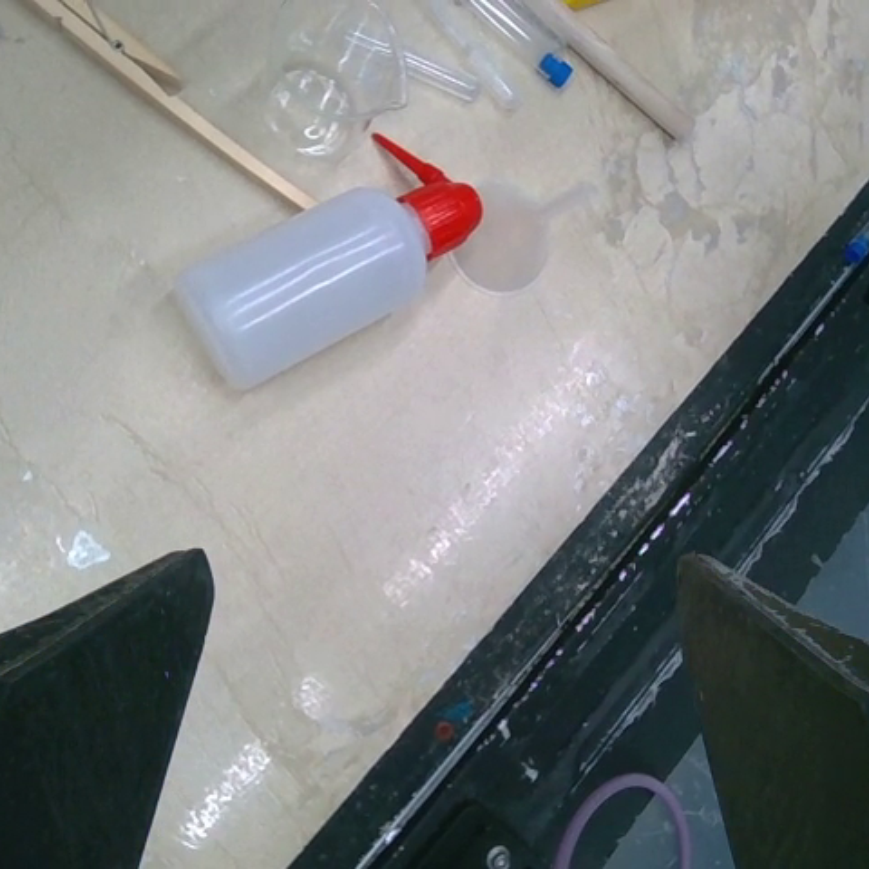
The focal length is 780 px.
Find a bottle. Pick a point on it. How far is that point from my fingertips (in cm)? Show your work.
Where the fingertips would meet: at (440, 567), depth: about 14.8 cm
Bottle: at (290, 290), depth: about 33.7 cm
Ahead = object depth - fingertip depth = 33.7 - 14.8 = 18.9 cm
Right of the fingertips: about -7.4 cm
Down from the fingertips: about -8.8 cm
Straight-line distance = sqrt(ahead^2 + right^2 + down^2) = sqrt(18.9^2 + (-7.4)^2 + (-8.8)^2) = 22.1 cm
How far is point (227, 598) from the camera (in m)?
0.38
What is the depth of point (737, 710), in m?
0.11
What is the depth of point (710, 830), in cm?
48.1
